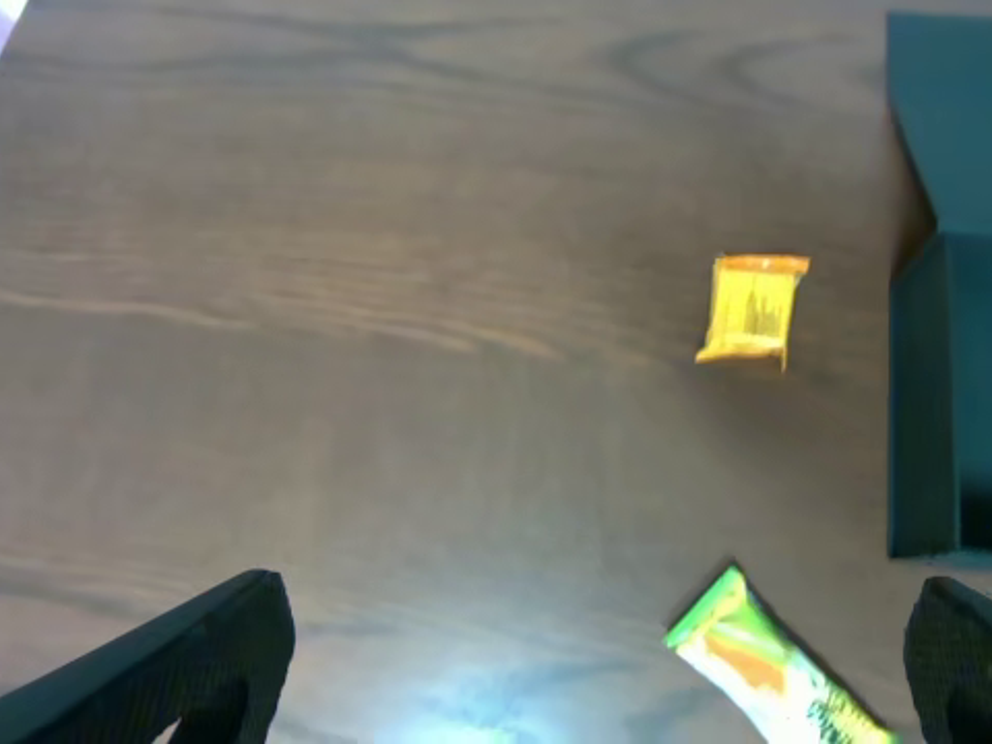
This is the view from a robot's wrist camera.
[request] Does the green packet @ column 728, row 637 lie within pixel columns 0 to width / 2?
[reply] no
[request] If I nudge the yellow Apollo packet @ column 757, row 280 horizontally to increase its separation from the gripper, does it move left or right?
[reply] right
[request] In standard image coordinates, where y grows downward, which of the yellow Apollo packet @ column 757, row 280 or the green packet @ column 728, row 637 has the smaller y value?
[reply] the yellow Apollo packet
